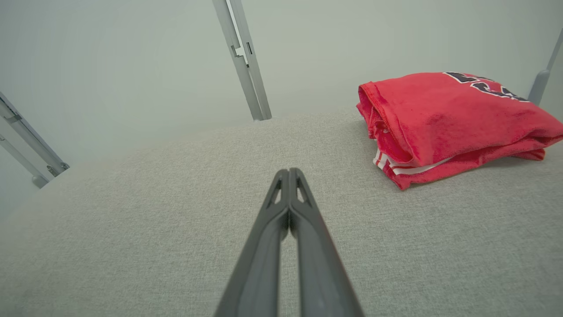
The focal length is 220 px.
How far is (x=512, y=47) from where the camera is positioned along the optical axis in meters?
0.623

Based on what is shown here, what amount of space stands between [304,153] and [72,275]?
1.159 ft

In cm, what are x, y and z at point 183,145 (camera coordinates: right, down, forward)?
(-21.9, -2.7, 48.2)

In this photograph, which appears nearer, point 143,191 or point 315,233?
point 315,233

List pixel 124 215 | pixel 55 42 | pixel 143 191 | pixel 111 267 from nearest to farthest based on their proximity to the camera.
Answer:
pixel 111 267 < pixel 124 215 < pixel 143 191 < pixel 55 42

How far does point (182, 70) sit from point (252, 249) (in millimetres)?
825

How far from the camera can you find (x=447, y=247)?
194 mm

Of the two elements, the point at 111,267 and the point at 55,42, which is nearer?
the point at 111,267

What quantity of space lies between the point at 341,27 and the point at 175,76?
57.5cm

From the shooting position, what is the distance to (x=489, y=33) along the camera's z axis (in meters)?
0.609

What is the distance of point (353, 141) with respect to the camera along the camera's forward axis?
0.347 meters

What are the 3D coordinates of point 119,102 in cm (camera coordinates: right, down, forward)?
(-63.3, -21.5, 82.6)

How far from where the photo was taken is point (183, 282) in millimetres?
226

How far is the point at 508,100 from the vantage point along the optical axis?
0.241 meters

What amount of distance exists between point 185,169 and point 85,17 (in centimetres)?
71.1

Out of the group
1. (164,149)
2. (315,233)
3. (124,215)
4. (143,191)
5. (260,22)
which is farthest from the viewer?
(260,22)

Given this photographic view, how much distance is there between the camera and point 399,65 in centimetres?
68.3

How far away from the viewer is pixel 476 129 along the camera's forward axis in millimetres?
236

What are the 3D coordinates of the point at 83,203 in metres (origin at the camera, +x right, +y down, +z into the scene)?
(-0.360, 0.083, 0.381)

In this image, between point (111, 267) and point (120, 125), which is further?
point (120, 125)

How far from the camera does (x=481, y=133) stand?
23.4 cm

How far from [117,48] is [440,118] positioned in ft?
3.054

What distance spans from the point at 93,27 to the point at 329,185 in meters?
0.908
